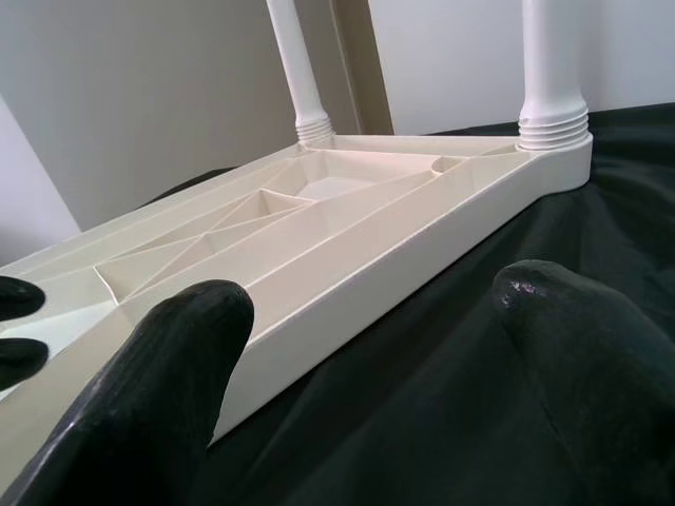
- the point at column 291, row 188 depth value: 52.0 centimeters
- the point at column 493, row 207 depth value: 28.2 centimeters
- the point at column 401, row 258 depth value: 23.4 centimeters
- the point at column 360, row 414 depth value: 18.0 centimeters
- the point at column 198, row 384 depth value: 7.3 centimeters
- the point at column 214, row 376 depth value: 7.8 centimeters
